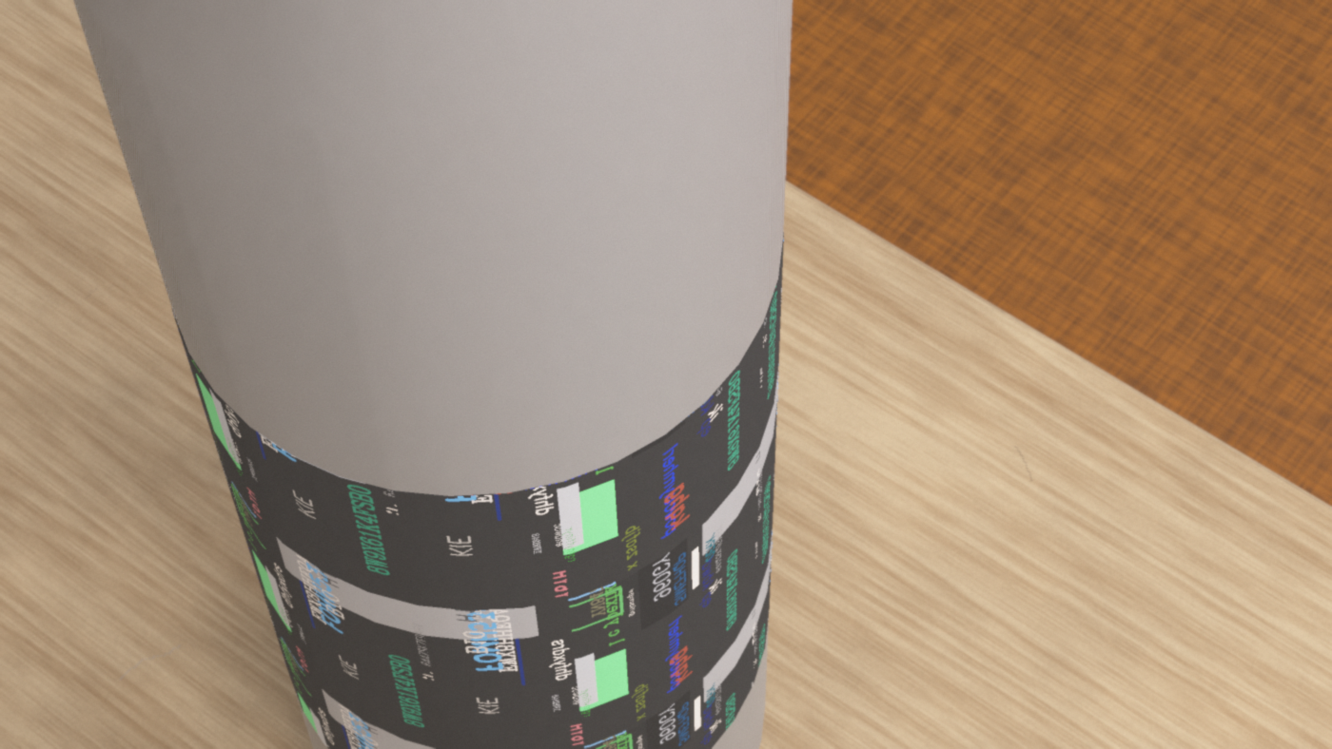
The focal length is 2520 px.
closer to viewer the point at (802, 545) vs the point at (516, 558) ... point at (516, 558)
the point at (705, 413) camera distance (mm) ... 347
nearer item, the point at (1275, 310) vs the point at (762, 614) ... point at (762, 614)
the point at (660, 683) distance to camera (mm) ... 403
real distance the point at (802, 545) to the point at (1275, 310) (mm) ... 813
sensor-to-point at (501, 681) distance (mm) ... 384
